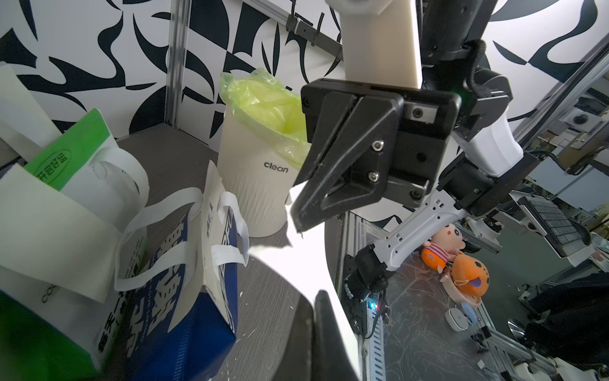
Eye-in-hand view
Question: How far should the end effector advance along its axis to be level with the cream-white paper receipt at (58, 243)?
a. 8.6 cm
b. 4.7 cm
Answer: a. 8.6 cm

Question: Does the cream-white paper receipt at (58, 243) lie left or right of the jaws?
a. left
b. right
Answer: a. left

